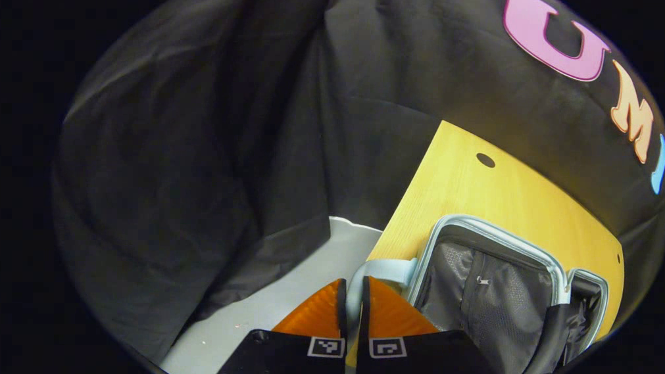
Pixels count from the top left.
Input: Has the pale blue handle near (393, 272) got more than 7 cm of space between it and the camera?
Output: yes
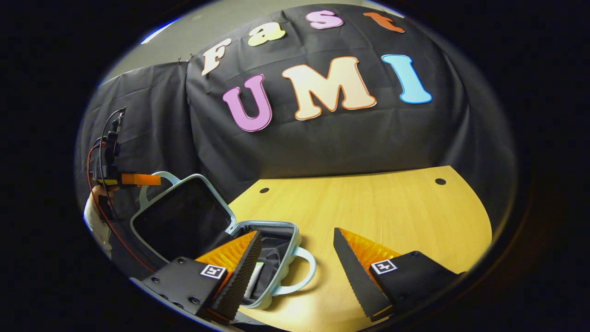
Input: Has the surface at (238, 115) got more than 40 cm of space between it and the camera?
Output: yes
